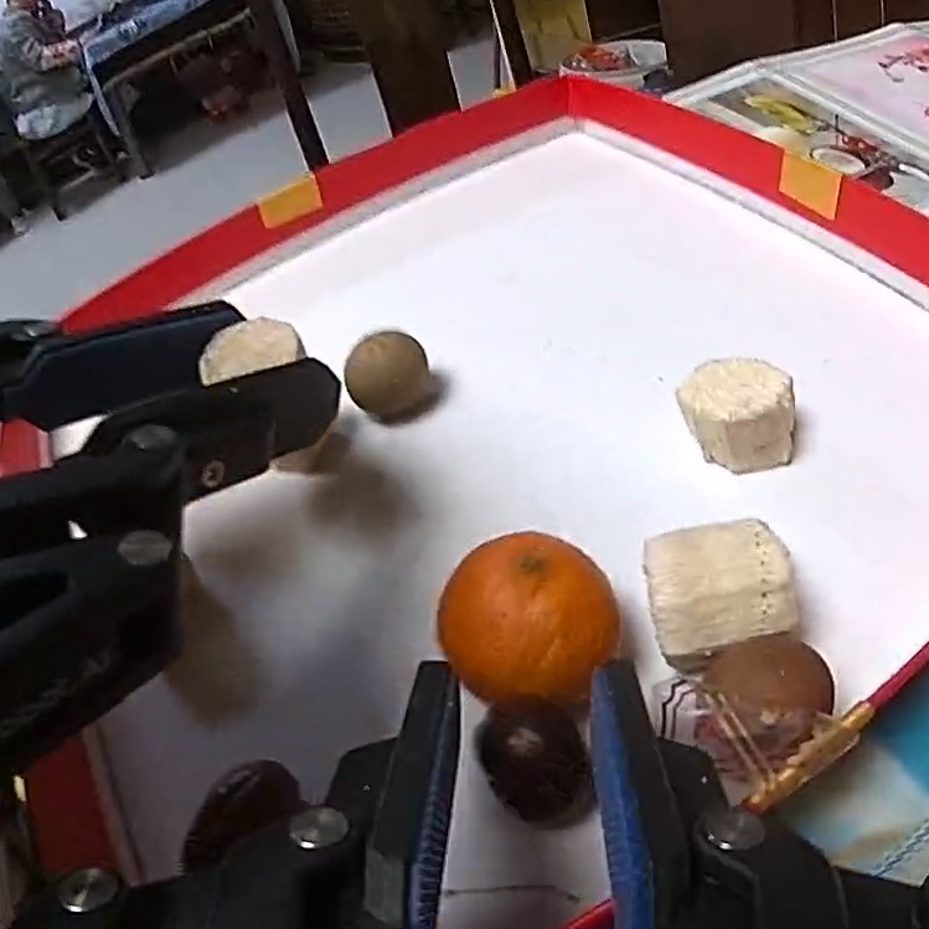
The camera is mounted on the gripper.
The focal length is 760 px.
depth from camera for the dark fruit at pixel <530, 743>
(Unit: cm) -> Estimated at 12.0 centimeters.
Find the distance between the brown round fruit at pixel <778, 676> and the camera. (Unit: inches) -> 4.6 inches from the camera.
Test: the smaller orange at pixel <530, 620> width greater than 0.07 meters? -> no
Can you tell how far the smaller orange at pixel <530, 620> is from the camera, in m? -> It's about 0.129 meters away.
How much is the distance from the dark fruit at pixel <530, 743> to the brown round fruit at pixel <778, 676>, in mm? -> 42 millimeters
